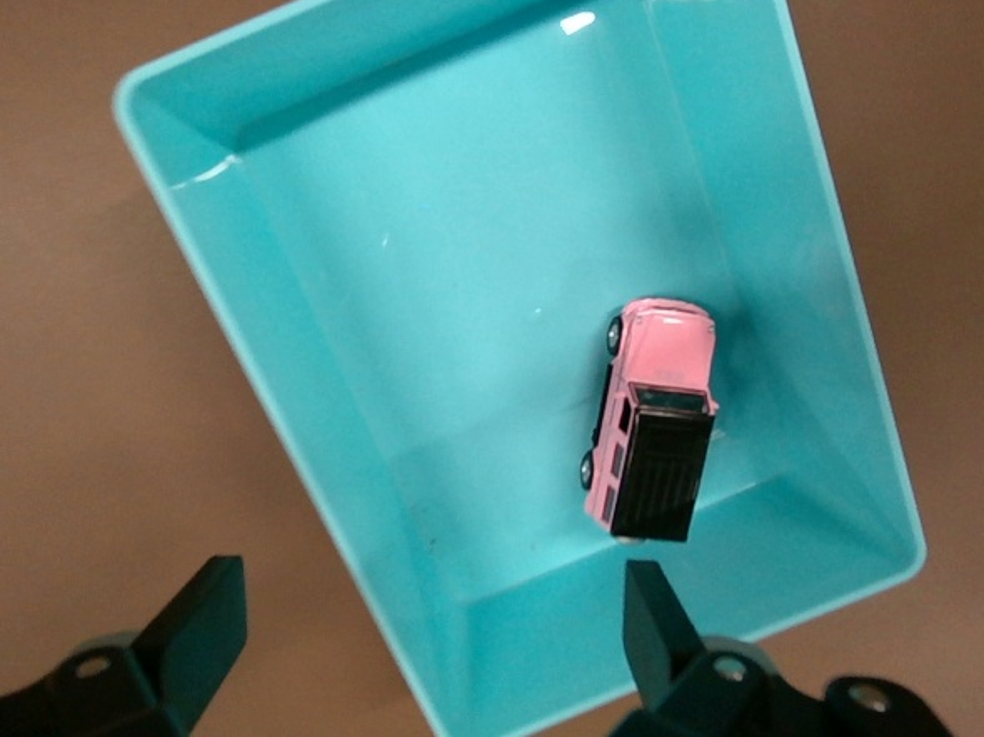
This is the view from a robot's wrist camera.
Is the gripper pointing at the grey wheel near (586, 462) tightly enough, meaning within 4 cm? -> no
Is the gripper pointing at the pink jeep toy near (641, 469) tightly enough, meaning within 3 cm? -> no
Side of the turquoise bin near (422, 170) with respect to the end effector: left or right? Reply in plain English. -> Aligning the TCP with the turquoise bin near (422, 170) requires a shift to the left.
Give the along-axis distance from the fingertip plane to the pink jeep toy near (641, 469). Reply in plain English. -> The remaining forward travel before the fingers are even with the pink jeep toy near (641, 469) is 11.0 cm.
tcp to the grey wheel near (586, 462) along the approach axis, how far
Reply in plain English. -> The forward offset of the grey wheel near (586, 462) from the gripper's fingertips along the approach axis is 16.3 cm.
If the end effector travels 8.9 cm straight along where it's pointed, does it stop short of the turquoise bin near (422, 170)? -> yes
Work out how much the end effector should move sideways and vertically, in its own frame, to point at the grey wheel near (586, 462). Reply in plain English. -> The alignment correction needed for the grey wheel near (586, 462) in the tool frame is 6.4 cm to the right and 2.2 cm down.
